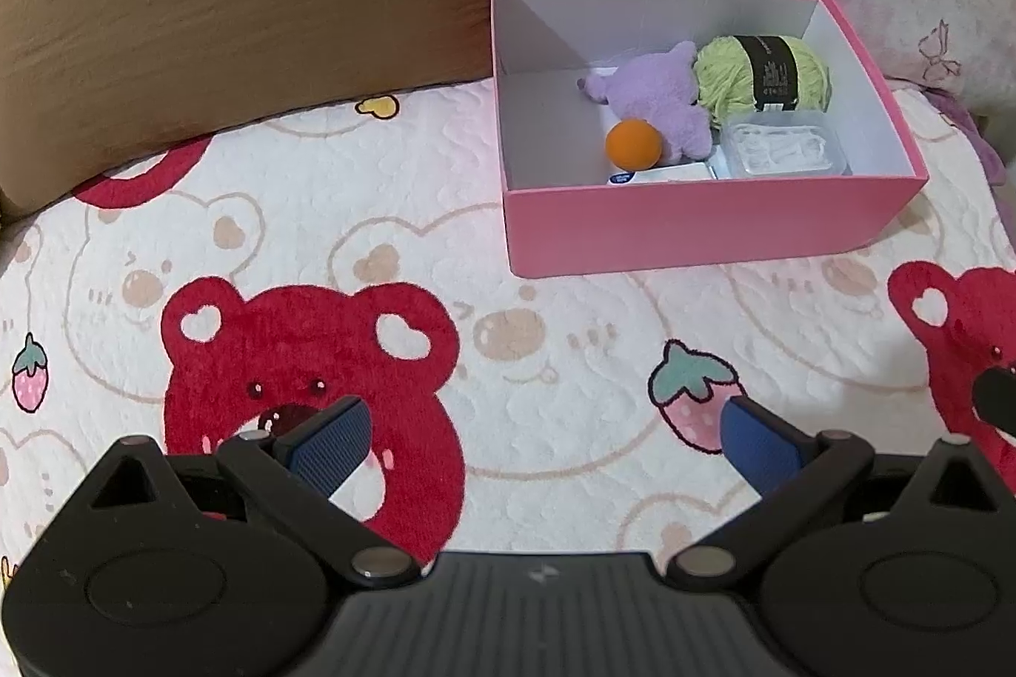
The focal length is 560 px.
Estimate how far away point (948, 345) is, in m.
0.351
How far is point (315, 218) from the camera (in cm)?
40.9
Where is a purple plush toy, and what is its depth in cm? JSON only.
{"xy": [646, 101], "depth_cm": 41.4}
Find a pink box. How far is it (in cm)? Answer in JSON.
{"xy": [706, 224], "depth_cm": 33.2}
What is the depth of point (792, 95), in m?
0.396
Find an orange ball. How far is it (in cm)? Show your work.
Position in the image: (633, 144)
Opposite edges: (605, 145), (663, 145)
Span in the image = 663 - 605 = 58 px
True span ~ 4.3 cm
Depth = focal length * true span / span in the image = 560 * 4.3 / 58 = 41.5 cm
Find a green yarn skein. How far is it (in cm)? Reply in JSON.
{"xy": [761, 72], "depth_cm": 38.7}
